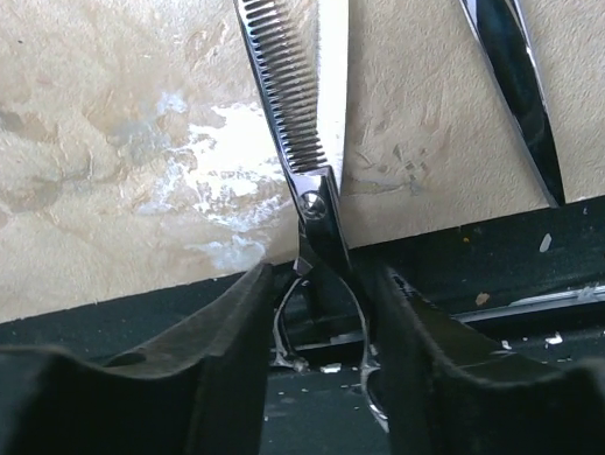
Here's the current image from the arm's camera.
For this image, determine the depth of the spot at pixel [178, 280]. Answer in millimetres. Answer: Approx. 159 millimetres
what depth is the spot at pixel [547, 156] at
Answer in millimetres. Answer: Approx. 107 millimetres
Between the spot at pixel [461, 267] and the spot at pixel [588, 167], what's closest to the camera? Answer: The spot at pixel [588, 167]
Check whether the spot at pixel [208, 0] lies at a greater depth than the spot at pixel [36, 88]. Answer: No
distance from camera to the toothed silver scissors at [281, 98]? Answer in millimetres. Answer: Approx. 119 millimetres
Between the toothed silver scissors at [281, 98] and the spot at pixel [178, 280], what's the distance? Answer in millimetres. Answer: Approx. 75 millimetres
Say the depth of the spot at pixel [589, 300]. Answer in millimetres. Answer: Approx. 127 millimetres
